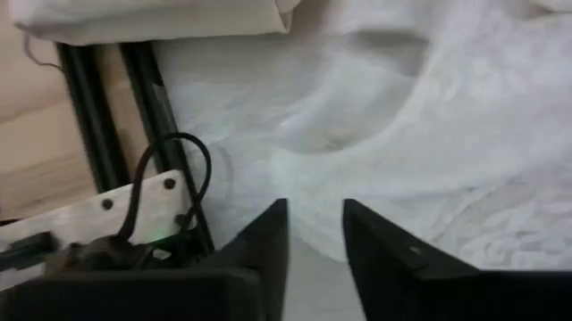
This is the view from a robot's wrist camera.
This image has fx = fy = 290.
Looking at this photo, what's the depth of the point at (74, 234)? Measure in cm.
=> I'd estimate 21.4 cm.
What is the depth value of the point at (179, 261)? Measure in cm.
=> 22.0 cm.
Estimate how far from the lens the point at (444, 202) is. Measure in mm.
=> That's 241 mm.
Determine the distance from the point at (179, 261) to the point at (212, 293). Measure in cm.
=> 20.7 cm
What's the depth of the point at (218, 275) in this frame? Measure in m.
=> Looks like 0.036 m.
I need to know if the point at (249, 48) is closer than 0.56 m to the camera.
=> yes
